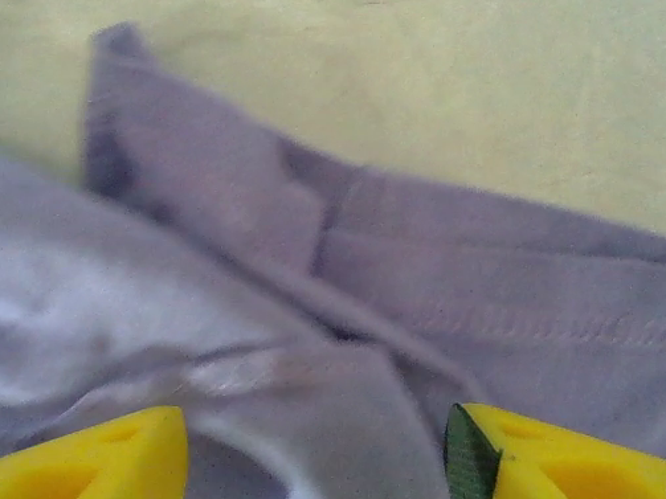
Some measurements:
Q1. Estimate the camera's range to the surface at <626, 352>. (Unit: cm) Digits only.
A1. 13.3

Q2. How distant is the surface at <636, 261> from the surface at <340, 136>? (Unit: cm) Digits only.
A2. 8.1

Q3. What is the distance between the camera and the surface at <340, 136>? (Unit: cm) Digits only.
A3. 13.1

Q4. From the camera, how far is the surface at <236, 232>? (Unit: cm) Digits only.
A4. 11.2

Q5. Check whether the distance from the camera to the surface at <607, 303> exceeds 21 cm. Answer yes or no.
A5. no

